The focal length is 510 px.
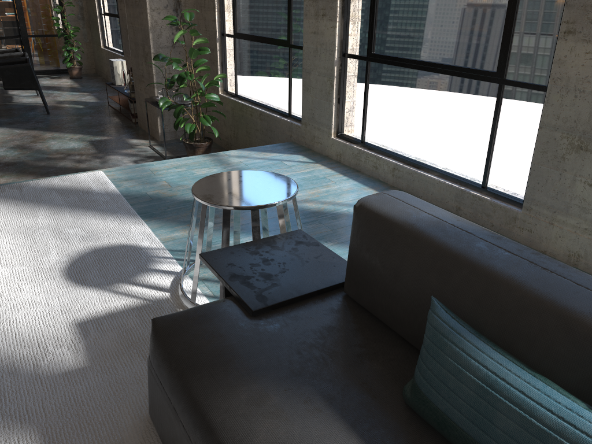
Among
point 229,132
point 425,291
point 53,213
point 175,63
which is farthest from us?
point 229,132

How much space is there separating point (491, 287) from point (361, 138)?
9.63 feet

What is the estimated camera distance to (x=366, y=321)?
1.48m

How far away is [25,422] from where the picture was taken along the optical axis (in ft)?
5.18

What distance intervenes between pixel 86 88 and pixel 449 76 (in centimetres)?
834

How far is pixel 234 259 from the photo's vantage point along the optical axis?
1.76 metres

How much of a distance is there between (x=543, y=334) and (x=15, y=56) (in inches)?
372

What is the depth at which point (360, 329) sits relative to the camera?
143 centimetres

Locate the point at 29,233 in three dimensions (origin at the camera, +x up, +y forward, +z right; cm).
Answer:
(-7, 281, -146)

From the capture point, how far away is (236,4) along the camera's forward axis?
5254mm

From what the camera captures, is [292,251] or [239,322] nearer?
[239,322]

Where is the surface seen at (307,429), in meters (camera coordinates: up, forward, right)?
(-0.44, 1.08, 0.02)

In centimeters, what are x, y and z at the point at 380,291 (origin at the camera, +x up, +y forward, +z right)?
(-19, 140, 23)

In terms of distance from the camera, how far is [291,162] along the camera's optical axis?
4.09m

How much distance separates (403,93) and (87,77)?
9310mm

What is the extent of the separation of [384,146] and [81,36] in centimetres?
971

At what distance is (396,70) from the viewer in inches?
136

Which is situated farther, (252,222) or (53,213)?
(53,213)

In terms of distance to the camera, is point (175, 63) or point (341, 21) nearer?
point (341, 21)

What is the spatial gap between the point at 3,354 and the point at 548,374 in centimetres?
180

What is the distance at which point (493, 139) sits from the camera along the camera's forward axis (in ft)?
9.52

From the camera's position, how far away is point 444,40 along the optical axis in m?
3.07

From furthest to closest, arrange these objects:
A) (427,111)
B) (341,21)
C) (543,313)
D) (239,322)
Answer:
(341,21) → (427,111) → (239,322) → (543,313)
